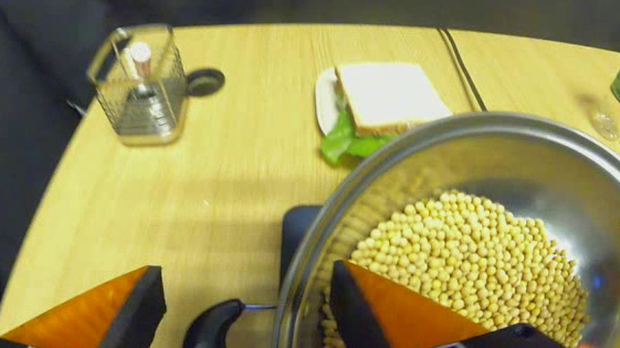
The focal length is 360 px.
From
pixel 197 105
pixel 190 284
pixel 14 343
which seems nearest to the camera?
pixel 14 343

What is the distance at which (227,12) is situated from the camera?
0.47 metres

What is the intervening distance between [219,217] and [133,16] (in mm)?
402

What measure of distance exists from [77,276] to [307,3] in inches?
19.60

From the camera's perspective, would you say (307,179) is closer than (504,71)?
Yes

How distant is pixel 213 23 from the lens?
1.622 feet

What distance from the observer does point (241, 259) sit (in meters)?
0.30

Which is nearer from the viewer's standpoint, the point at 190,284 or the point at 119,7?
the point at 190,284

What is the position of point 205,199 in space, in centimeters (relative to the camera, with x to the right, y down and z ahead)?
(-10.0, 2.9, 33.0)

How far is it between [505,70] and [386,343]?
571mm

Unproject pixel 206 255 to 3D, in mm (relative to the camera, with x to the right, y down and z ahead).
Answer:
(-89, 85, 300)

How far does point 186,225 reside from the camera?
0.31m

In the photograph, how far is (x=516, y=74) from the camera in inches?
20.14

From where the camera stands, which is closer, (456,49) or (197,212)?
(197,212)

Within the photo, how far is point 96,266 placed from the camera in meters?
0.28

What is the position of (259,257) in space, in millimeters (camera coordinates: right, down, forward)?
(-42, 86, 306)

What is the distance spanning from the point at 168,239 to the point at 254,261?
0.273 feet

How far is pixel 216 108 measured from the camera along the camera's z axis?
389 mm

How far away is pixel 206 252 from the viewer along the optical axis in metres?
0.30

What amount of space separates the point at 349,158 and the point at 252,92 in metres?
0.15

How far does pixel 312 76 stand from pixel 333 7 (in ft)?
0.49

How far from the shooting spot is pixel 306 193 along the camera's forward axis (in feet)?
1.15

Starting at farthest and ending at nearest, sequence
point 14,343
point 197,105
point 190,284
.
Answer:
point 197,105 > point 190,284 > point 14,343
